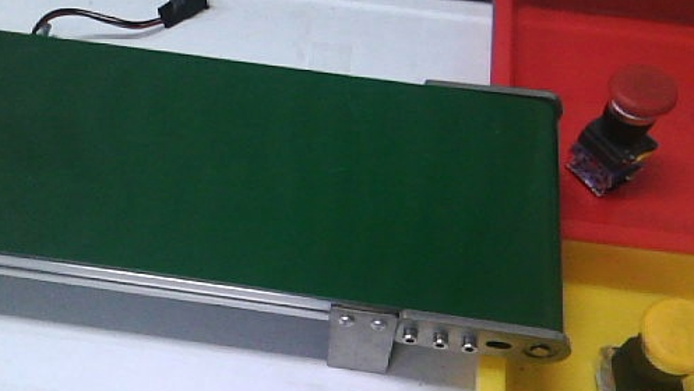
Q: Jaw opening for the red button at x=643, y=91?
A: About 1.4 inches
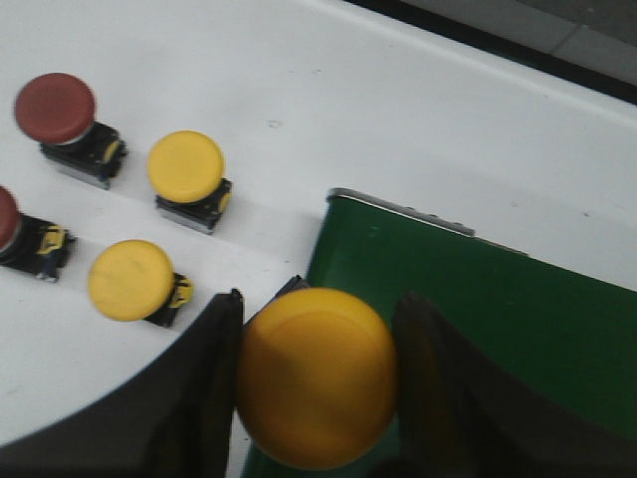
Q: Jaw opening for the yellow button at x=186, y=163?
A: About 1.5 inches
